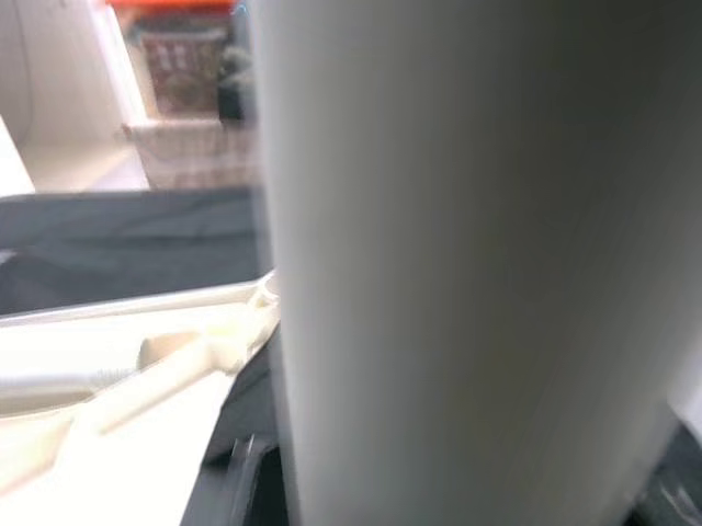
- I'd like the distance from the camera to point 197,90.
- 98.5 cm
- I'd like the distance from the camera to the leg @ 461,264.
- 4.5 cm
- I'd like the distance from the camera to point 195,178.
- 107.5 cm
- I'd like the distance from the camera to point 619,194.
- 4.1 cm
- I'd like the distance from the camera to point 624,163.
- 4.0 cm
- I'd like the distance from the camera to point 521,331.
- 4.8 cm
